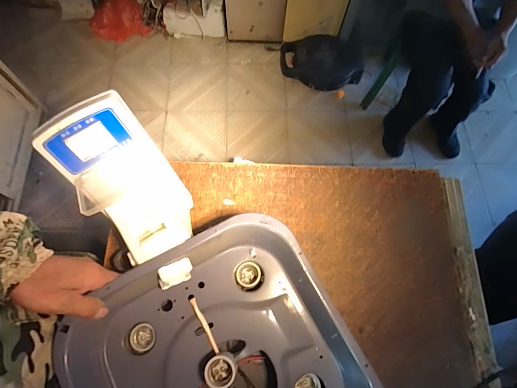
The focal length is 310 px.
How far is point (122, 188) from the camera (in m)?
0.37
